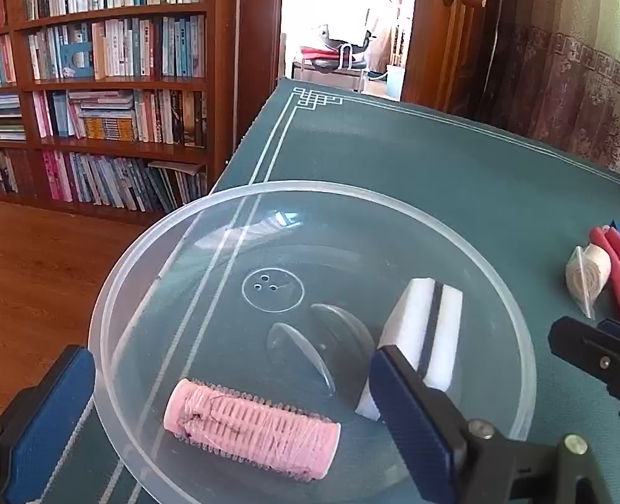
the spot at (x=34, y=288) depth estimate: 1.02m
the spot at (x=53, y=307) / the spot at (x=529, y=349) distance: 1.23m
depth to the spot at (x=529, y=349): 0.18m
the spot at (x=55, y=120)/the spot at (x=378, y=5) farther from lens: The spot at (x=378, y=5)
measured distance the spot at (x=34, y=288) to the spot at (x=29, y=307): 0.09m
the spot at (x=53, y=307) range from camera: 0.99m
